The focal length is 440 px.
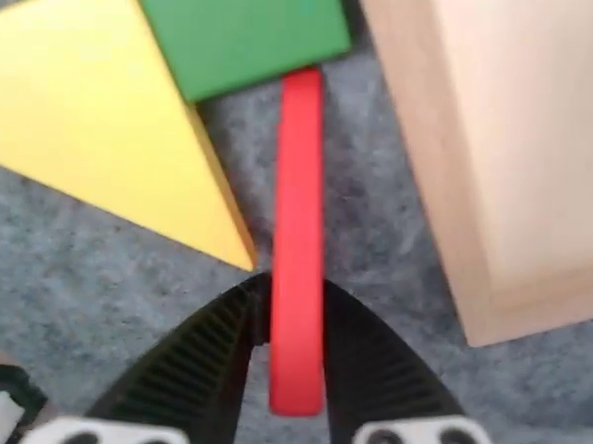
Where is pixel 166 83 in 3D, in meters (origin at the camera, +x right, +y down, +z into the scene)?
(-0.025, -0.027, 0.088)

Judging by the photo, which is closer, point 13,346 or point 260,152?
point 260,152

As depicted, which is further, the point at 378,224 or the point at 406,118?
the point at 378,224

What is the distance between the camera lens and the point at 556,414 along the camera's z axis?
5.49 inches

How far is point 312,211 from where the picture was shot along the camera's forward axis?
0.091 m

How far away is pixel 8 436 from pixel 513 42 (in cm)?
17.5

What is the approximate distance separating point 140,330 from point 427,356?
3.31 inches

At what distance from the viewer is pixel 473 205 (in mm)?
102

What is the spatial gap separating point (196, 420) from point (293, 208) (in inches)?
1.70

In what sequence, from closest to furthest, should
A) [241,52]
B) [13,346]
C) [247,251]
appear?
[241,52], [247,251], [13,346]

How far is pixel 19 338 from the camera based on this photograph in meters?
0.133

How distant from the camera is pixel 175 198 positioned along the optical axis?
0.326ft

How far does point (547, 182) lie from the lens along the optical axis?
10.3 cm

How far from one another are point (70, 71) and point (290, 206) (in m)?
0.050

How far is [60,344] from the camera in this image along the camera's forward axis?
133 mm

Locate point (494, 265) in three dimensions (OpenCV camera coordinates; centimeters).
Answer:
(5.1, 1.1, 11.3)

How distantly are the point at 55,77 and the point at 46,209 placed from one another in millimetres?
39

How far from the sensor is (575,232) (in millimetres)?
109

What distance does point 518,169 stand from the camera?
0.335ft

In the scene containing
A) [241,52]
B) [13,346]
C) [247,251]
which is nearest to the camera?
[241,52]

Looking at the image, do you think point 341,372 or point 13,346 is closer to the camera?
point 341,372

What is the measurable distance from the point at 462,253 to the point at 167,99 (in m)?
0.075

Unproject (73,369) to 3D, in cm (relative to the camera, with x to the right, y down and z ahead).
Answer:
(-6.8, 4.5, 13.8)
